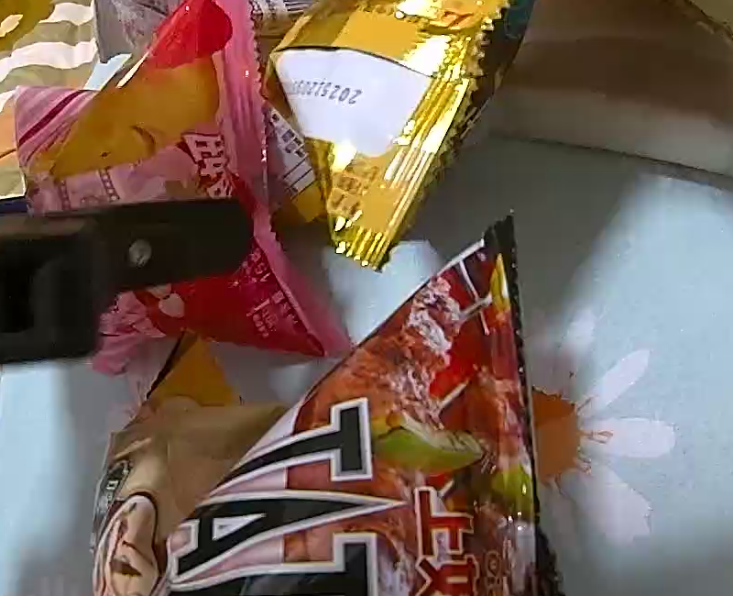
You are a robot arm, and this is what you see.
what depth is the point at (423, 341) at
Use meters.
0.090 m
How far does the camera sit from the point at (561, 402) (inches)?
5.3 in
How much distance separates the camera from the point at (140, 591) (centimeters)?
7.4 cm
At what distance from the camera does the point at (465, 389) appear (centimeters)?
8.4 cm
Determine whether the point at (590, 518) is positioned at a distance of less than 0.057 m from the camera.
No
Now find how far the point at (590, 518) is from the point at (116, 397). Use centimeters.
17.8 cm
